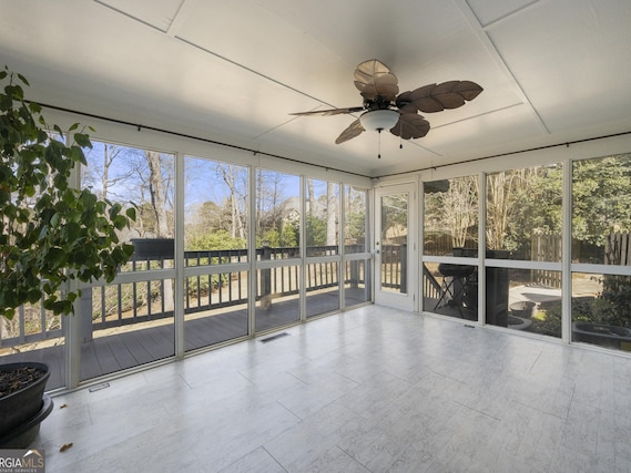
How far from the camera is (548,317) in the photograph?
3.42 m

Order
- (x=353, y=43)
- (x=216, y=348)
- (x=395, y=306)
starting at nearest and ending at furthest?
(x=353, y=43)
(x=216, y=348)
(x=395, y=306)

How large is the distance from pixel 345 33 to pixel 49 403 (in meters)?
2.98

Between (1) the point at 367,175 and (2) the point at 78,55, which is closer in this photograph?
(2) the point at 78,55

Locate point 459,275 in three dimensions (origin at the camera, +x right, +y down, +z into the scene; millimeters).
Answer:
(2159, 578, 4196)

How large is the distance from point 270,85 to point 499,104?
1985 millimetres

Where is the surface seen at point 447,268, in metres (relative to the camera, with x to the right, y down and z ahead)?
(2.02, 0.49, 4.30)

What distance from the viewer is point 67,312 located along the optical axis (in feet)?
5.65

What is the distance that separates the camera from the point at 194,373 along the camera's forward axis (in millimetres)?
2772

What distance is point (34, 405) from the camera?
1.91m

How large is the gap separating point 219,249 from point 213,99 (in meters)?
1.71

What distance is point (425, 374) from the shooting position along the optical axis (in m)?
2.61

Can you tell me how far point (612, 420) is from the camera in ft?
6.25

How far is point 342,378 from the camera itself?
2.59 meters

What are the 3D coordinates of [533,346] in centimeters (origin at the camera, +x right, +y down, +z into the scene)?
(253, 127, 321)

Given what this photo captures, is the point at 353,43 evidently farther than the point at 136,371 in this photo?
No

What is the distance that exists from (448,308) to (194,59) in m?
4.36

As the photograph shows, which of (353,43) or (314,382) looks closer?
(353,43)

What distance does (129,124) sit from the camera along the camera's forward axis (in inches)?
109

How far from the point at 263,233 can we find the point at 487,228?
308 cm

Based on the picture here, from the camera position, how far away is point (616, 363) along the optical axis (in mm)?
2736

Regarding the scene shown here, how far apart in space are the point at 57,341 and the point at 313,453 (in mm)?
2428

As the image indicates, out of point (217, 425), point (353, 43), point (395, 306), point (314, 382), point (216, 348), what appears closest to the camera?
point (353, 43)
